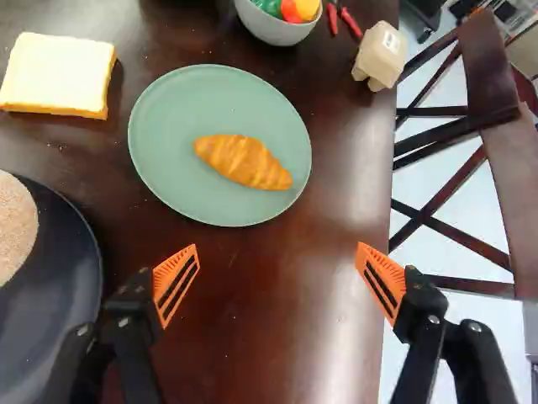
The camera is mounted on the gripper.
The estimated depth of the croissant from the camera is 26 cm.
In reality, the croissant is 6 cm wide.
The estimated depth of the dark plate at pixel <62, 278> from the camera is 20 cm.
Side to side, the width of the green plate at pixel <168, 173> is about 26 cm.
